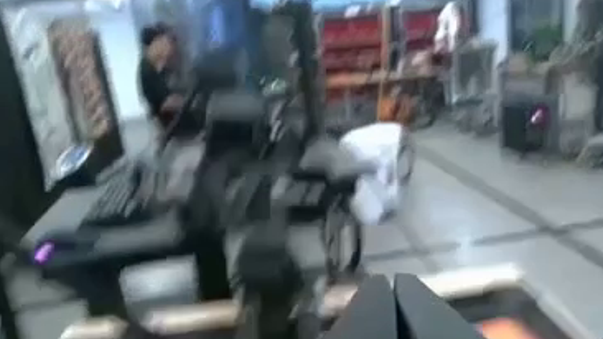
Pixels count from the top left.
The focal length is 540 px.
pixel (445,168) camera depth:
488.5 centimeters
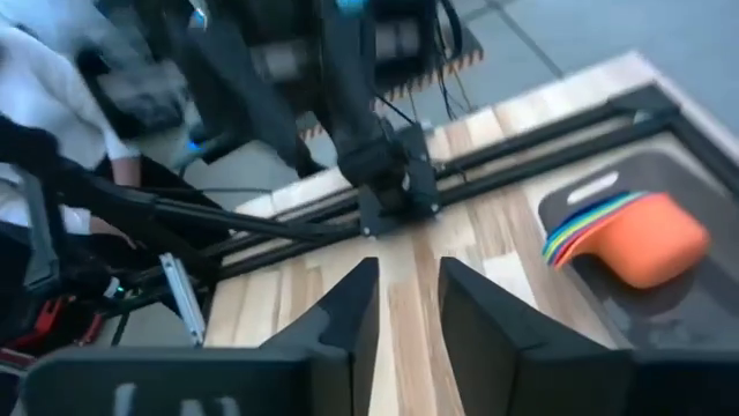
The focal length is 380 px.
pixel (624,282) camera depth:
37.5 centimeters
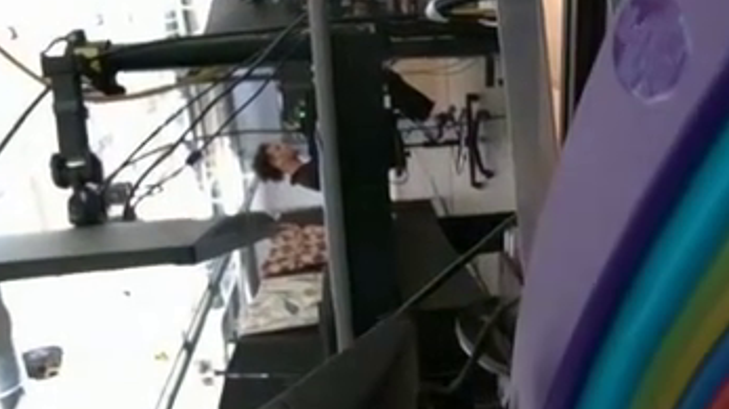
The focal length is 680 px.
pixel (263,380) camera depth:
364.7 centimeters
